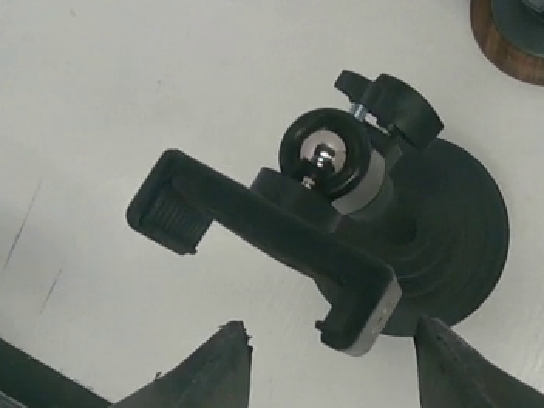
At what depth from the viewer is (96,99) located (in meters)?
0.42

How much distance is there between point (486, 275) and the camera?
29.9 centimetres

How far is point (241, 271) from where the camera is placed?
359mm

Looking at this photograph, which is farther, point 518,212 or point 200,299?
point 200,299

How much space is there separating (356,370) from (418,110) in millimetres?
179

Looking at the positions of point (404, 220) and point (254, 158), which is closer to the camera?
point (404, 220)

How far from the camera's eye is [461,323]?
0.31m

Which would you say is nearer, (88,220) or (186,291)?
(186,291)

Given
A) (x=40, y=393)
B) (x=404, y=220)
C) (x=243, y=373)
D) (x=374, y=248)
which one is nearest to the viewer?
(x=243, y=373)

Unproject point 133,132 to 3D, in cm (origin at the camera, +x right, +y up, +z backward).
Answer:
(-8.7, 4.5, -40.2)

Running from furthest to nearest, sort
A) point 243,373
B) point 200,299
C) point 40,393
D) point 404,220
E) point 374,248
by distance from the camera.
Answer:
point 40,393 → point 200,299 → point 374,248 → point 404,220 → point 243,373

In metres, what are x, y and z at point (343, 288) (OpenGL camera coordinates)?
(0.017, -0.020, -0.144)

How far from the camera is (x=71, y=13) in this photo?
0.44 meters

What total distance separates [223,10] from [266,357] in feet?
0.72

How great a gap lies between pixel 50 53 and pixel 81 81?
3.4 centimetres

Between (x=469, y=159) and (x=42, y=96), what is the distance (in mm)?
287

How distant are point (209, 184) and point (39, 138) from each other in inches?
11.84

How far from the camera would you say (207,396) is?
100 mm

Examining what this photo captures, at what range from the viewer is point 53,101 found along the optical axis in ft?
1.40

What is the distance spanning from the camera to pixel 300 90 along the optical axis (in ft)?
1.21

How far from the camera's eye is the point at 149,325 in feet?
1.22

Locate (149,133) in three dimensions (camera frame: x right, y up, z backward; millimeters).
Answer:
(-77, 44, -398)

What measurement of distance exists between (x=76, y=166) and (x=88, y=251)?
0.06 metres
